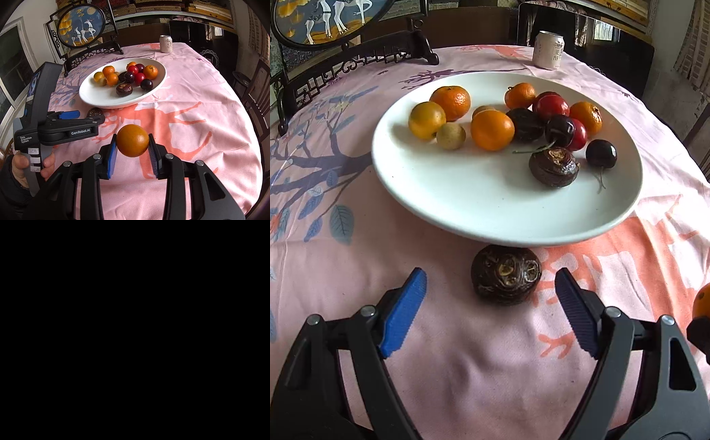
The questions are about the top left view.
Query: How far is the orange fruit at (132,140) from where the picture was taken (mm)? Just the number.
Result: 101
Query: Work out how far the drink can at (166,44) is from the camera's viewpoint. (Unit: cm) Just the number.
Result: 41.0
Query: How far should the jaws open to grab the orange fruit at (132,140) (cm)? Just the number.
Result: 3.6
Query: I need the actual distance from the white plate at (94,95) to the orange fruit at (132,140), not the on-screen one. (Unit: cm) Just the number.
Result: 22.3
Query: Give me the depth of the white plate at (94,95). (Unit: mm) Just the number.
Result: 280
